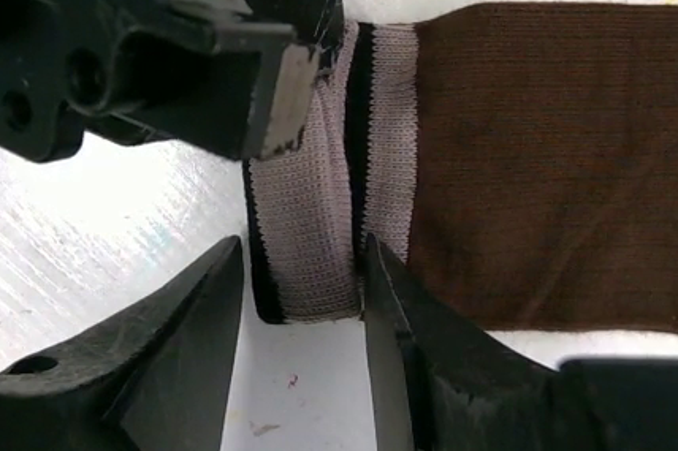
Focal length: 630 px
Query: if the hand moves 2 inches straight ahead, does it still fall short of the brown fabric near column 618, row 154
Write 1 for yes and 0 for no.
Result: 0
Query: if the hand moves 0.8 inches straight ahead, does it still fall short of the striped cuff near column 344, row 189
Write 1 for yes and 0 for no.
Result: 0
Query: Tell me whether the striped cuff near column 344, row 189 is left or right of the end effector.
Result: Right
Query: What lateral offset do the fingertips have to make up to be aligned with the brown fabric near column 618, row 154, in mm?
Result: Right 77 millimeters
